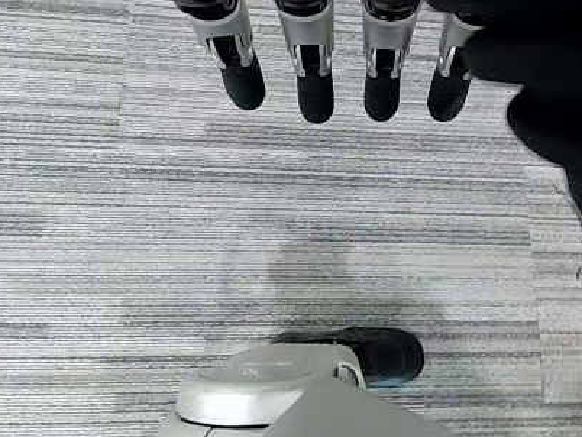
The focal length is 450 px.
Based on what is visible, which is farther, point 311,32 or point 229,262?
point 229,262

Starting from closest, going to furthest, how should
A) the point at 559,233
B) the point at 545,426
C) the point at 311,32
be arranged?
the point at 311,32
the point at 545,426
the point at 559,233

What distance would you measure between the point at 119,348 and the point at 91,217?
6.33 inches

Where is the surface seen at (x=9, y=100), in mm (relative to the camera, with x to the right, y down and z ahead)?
(-352, -150, 615)

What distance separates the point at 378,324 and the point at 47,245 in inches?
16.22

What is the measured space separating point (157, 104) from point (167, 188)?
11.5cm

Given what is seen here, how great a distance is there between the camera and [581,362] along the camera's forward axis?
0.55 metres

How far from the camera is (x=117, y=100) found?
616 millimetres

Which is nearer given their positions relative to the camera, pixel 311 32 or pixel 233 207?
pixel 311 32

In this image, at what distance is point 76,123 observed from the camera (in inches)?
24.02

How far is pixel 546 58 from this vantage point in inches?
2.33

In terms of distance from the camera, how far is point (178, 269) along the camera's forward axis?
57.6 centimetres

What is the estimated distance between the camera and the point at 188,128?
61.1cm

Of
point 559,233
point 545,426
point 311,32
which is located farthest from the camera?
point 559,233

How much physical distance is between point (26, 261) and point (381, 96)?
53.3cm

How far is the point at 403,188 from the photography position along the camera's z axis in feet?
1.96

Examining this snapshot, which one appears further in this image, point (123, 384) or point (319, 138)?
point (319, 138)

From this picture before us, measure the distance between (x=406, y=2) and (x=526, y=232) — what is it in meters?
0.55

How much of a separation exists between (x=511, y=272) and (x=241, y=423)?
45.3cm

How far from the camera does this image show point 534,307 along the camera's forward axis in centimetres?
56.6

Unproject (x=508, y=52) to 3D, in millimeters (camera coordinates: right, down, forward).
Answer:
(32, -24, 63)

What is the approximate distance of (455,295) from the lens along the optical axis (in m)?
0.57

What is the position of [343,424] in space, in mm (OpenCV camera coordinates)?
(22, 84, 185)
